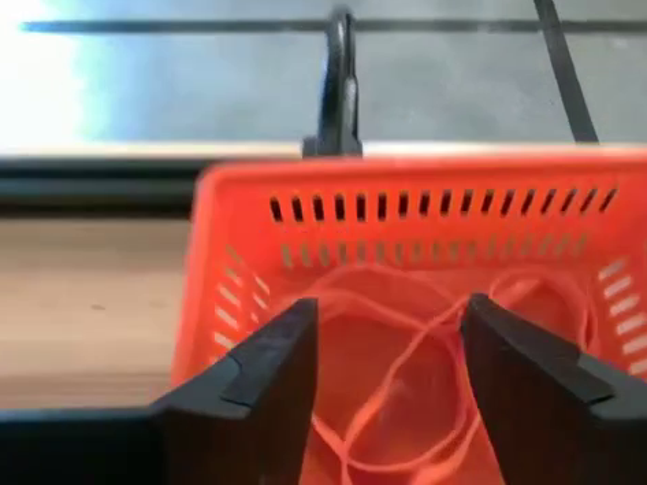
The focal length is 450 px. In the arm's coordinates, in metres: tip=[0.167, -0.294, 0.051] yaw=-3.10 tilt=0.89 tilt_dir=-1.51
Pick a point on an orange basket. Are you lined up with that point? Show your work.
Orange basket: at (612, 215)
Going straight down, the gripper lands at: (388, 371)
Error right in the image ≈ 0.078 m
Error up in the image ≈ 0.046 m
Image right, in the arm's axes = (cos(yaw), sin(yaw)) = (cos(-3.10), sin(-3.10)) = (-0.999, -0.042)
Image up, in the arm's axes = (-sin(yaw), cos(yaw)) = (0.042, -0.999)
Move = error right × image right + error up × image up = 0.078 × (-0.999, -0.042) + 0.046 × (0.042, -0.999) = (-0.076, -0.049) m
Goal = tip + move = (0.167, -0.294) + (-0.076, -0.049) = (0.091, -0.343) m
Length of the move = √((-0.076)² + (-0.049)²) = 0.090 m
Lined up (within 0.02 m)? 0.090 ≥ 0.02, so no
